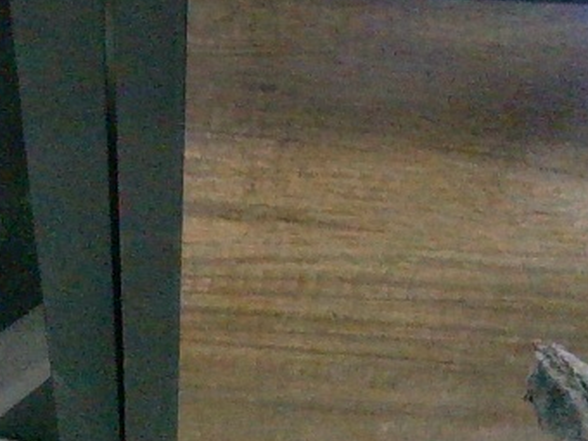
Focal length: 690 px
How far back from the lens is the surface at <192, 246>?
1) 6 inches
2) 12 inches
-> 2
Between the surface at <353, 338> and the surface at <457, 120>, how far is it?
1) 3 inches
2) 2 inches
3) 5 inches
-> 3
Estimate the camera's range to the surface at <353, 338>.
1) 13 inches
2) 9 inches
3) 19 inches
4) 7 inches
-> 1
So how far is the surface at <405, 346> from the surface at <192, 246>?
1) 8 inches
2) 5 inches
-> 2
Tell me how far into the scene the surface at <457, 120> sits, measured from the camera.
1) 41 inches
2) 79 inches
3) 21 inches
4) 11 inches
-> 4
What distance is there between the surface at <223, 108> and the surface at <497, 289>? Measure in inches. A rough figure will do.
-> 6 inches
how far away is the surface at <524, 196> from the camera in this shot
1) 6 inches
2) 12 inches
3) 4 inches
4) 2 inches
-> 2
So how far away from us is the surface at <405, 346> in this picture?
1) 73 inches
2) 42 inches
3) 24 inches
4) 14 inches
-> 4
